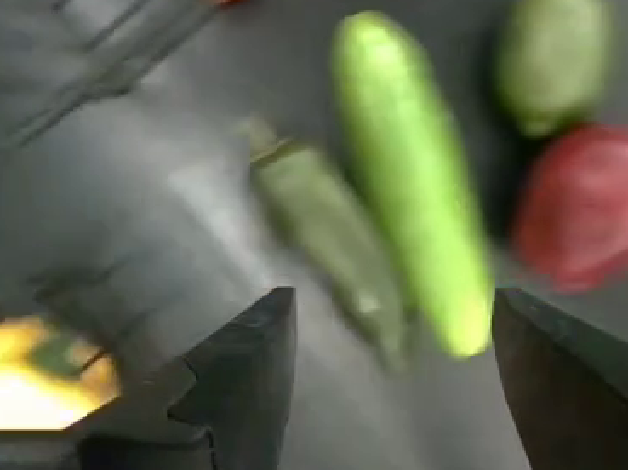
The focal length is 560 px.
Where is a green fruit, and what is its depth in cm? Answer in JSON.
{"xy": [557, 40], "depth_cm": 24.8}
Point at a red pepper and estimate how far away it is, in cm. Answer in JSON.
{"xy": [603, 203], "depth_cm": 24.4}
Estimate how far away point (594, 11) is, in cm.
24.9
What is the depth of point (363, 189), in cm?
26.9
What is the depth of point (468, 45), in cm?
29.1
